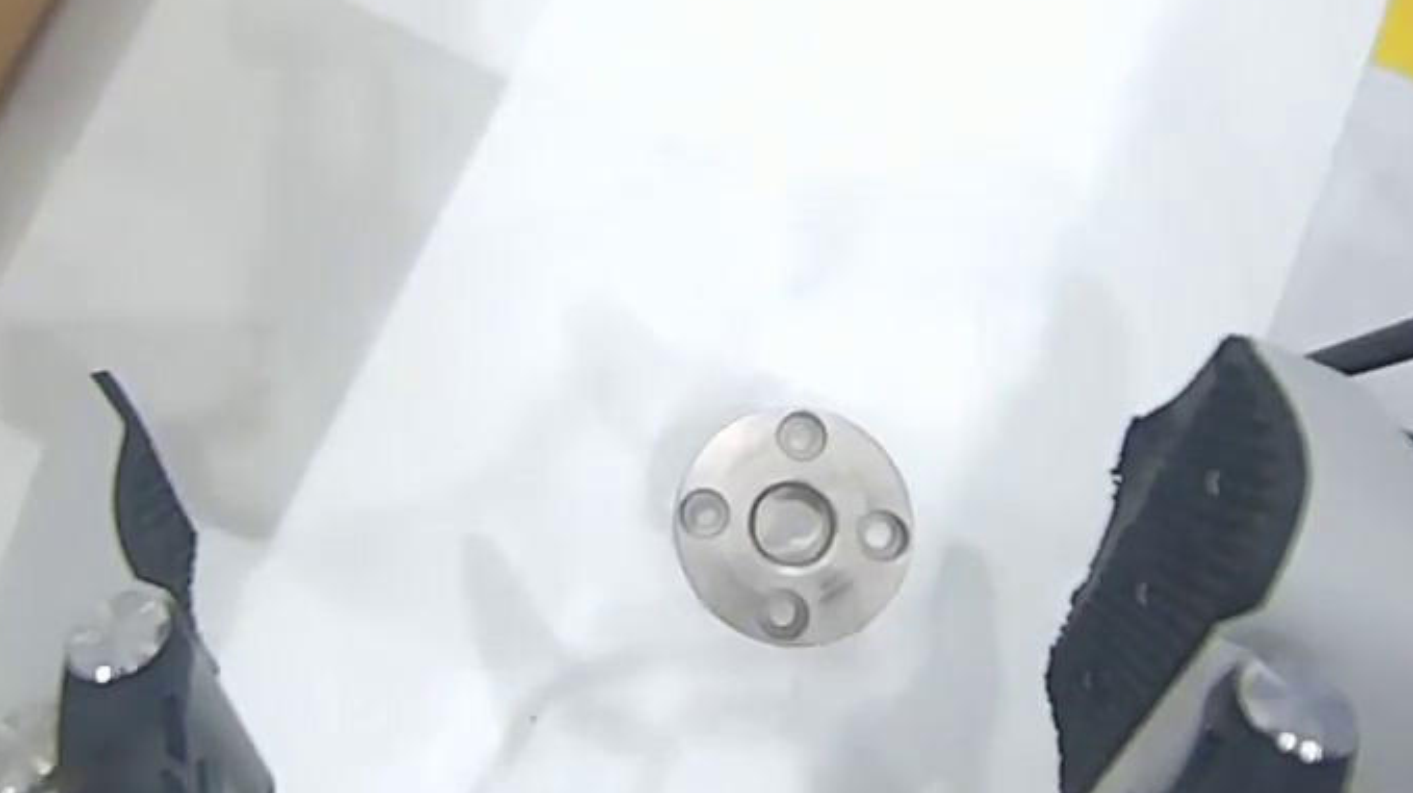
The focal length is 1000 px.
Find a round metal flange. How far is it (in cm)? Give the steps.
Pixel: (793, 515)
Edges: (673, 526), (912, 526)
Span in the image = 912 − 673 = 239 px
Real span ≈ 5.6 cm
Distance from the camera = focal length × real span / span in the image = 1000 × 5.6 / 239 = 23.4 cm
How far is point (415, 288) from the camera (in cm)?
27.6
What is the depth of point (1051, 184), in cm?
26.3
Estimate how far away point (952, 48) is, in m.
0.271
